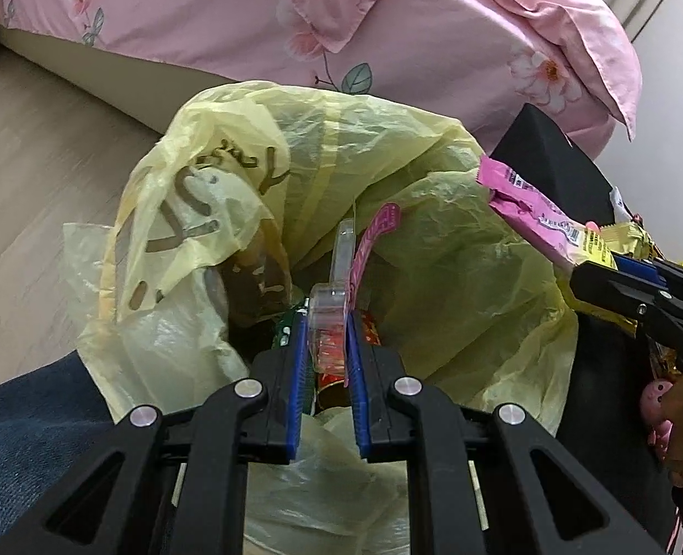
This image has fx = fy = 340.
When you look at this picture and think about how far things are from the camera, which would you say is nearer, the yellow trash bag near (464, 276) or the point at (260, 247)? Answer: The point at (260, 247)
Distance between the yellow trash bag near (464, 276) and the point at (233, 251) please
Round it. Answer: ~0.17 m
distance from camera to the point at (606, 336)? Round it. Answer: ~0.17 m
